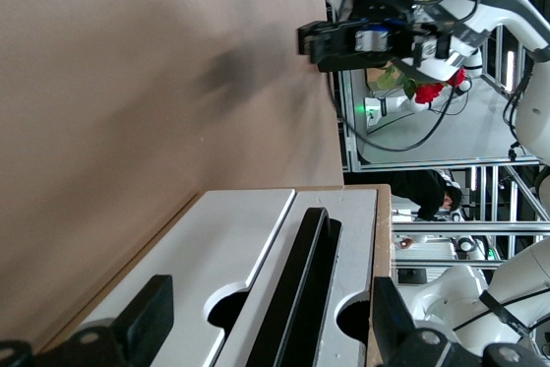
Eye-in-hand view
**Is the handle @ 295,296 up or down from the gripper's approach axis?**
down

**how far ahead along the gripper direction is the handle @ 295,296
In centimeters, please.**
3.7

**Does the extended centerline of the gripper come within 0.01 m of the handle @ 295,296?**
no

